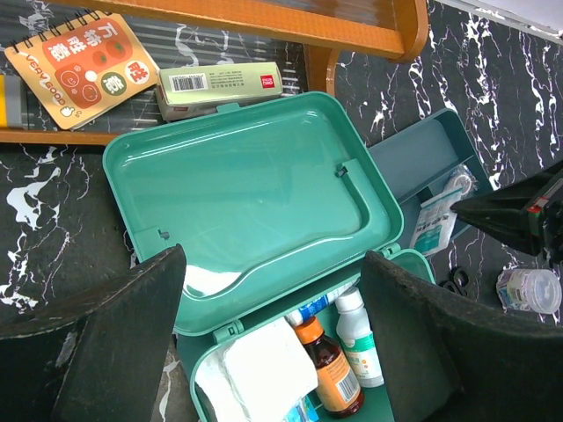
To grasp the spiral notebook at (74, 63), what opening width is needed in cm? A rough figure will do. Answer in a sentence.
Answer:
It measures about 11 centimeters.
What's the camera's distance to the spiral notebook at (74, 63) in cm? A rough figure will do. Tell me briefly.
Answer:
Depth: 31 centimeters.
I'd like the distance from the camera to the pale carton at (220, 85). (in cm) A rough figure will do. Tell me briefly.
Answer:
31 centimeters, roughly.
